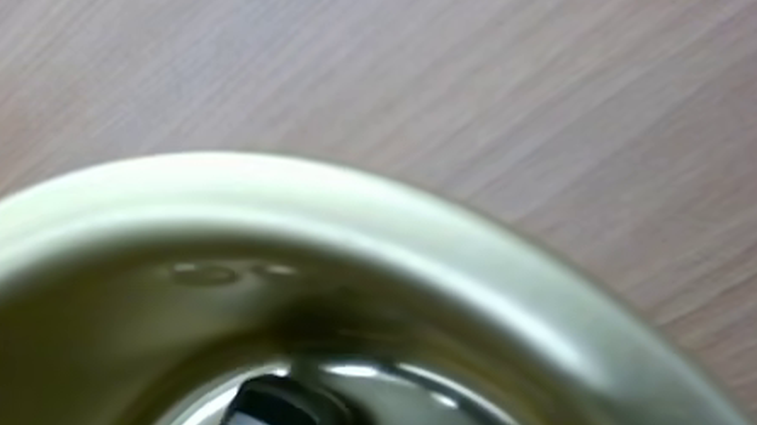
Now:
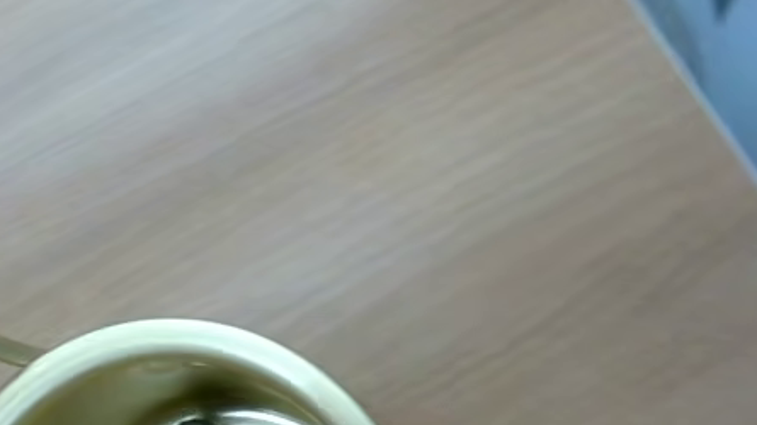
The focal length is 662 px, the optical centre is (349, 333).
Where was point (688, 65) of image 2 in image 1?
out of view
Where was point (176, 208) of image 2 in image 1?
[264, 18]
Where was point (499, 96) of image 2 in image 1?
out of view
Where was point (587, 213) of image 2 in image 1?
out of view
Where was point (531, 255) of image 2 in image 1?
out of view
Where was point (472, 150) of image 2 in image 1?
out of view
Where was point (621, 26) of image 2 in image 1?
out of view
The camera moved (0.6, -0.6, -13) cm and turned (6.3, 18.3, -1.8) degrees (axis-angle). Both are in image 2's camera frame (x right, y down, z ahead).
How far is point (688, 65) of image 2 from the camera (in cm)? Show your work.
Match in image 1: out of view, so can't triangulate
Depth: about 28.4 cm
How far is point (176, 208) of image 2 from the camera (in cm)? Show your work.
Match in image 1: (264, 18)
Lens distortion: small
With the camera's turn undone = (264, 18) rotated by (-6.3, -18.3, 1.8) degrees = (51, 73)
Shift in y = 73 - 208 = -135 px
Pixels from centre = 73 - 333 = -260 px
Depth = (focal length * move down - pixels from centre * move ahead) / shift = (662 * (-0.6) - (-260) * (-13)) / (-135) = (-397.2 - 3380) / (-135) = -3777.2 / (-135) = 28.0 cm
